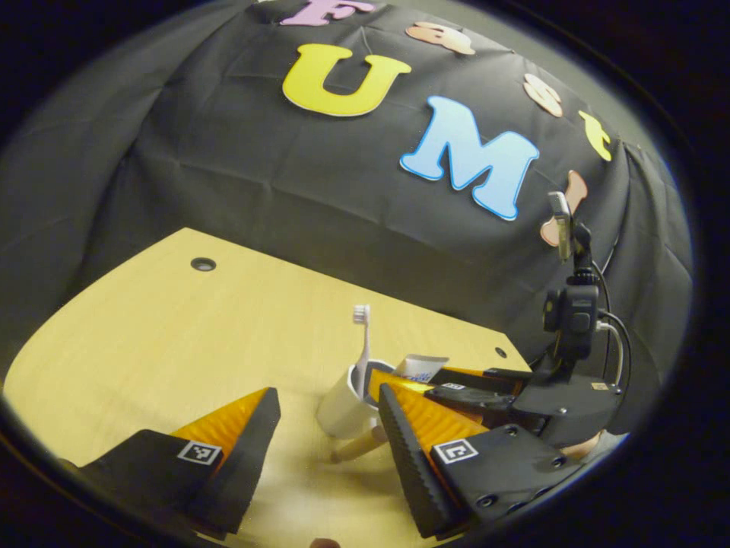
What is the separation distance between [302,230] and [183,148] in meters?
0.528

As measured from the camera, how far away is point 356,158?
60.8 cm

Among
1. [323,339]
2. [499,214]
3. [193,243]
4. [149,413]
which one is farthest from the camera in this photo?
[499,214]

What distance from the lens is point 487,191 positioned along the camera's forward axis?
0.655 meters

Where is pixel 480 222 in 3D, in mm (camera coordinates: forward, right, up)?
(697, 371, 182)

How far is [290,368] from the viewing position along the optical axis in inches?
12.63

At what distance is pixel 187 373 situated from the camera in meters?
0.223

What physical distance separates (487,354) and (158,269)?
87.5cm

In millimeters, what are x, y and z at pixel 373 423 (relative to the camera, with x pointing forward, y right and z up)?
(224, 18, -187)

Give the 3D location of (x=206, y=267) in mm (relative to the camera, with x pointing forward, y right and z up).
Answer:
(462, -353, 18)

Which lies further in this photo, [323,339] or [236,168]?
[236,168]

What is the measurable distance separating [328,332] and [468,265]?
21.52 inches

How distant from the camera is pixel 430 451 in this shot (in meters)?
0.066

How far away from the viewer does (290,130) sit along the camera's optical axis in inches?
21.80

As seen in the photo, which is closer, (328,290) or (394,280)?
(328,290)

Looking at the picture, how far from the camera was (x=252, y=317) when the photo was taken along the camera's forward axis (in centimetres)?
39.0

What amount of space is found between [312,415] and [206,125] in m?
0.886

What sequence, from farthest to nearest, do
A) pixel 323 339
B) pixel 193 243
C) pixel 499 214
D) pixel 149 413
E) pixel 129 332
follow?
pixel 499 214, pixel 193 243, pixel 323 339, pixel 129 332, pixel 149 413

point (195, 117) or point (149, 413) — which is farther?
point (195, 117)

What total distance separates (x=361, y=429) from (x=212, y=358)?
225mm

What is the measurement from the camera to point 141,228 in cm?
62.7

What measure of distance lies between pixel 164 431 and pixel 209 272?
39.8cm

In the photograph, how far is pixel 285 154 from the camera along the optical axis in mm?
585
